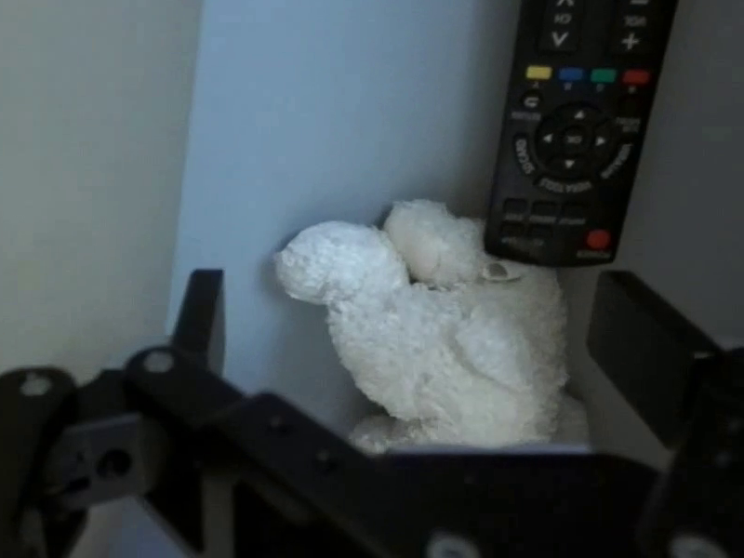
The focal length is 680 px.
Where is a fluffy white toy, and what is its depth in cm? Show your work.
Pixel: (450, 340)
Opposite edges: (336, 347), (564, 308)
Size in pixels = √((564 - 336)² + (347 - 308)²) = 231 px
Actual size ≈ 8.7 cm
Distance = focal length × actual size / size in pixels = 680 × 8.7 / 231 = 25.6 cm
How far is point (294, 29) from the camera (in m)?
0.265
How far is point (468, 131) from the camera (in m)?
0.269
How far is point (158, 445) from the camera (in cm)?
11.4
